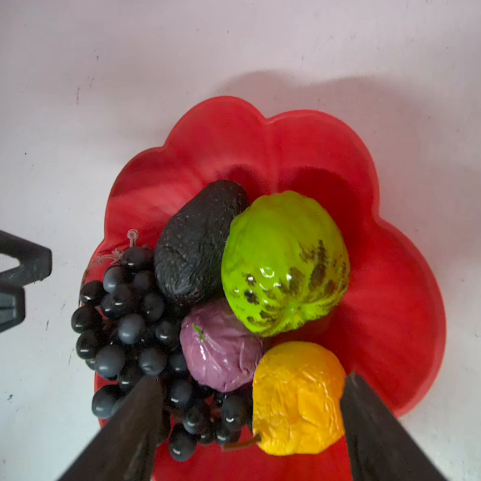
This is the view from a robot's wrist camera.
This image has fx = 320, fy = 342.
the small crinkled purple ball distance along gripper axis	7 centimeters
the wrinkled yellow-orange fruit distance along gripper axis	4 centimeters
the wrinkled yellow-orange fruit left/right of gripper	right
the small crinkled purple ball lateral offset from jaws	2 centimeters left
